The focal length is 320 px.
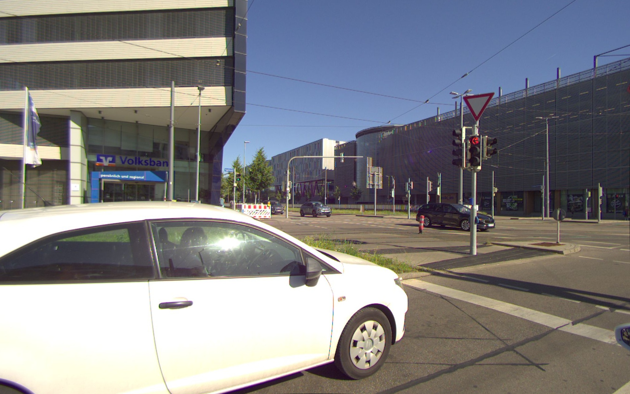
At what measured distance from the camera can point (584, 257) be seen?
334 inches

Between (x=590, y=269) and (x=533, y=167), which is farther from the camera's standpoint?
(x=533, y=167)

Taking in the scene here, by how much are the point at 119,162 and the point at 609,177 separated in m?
67.7

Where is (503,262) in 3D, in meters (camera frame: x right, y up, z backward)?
(4.45, -1.45, -7.72)

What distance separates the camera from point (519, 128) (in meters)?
62.5

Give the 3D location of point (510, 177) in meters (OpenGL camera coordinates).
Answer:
(38.42, 4.10, -64.28)

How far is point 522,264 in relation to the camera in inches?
294

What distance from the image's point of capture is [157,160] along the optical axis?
31.4 metres

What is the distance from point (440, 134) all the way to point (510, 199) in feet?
74.7

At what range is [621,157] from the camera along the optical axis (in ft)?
162

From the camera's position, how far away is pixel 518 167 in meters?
62.9

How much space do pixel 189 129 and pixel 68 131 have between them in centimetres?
1000

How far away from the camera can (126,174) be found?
28.2 m

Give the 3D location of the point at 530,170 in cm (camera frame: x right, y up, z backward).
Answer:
(3995, 519, -6056)

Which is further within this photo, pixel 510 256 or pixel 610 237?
pixel 610 237

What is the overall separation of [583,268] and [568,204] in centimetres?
5923

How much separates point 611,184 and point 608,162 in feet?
11.0

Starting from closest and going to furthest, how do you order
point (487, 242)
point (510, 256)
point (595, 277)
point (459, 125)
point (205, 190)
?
1. point (595, 277)
2. point (510, 256)
3. point (459, 125)
4. point (487, 242)
5. point (205, 190)

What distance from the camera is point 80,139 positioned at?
27485 mm

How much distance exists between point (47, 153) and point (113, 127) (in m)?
5.47

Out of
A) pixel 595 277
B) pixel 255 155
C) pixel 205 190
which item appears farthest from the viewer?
pixel 255 155

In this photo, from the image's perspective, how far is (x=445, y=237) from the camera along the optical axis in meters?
12.5

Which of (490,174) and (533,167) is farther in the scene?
(490,174)
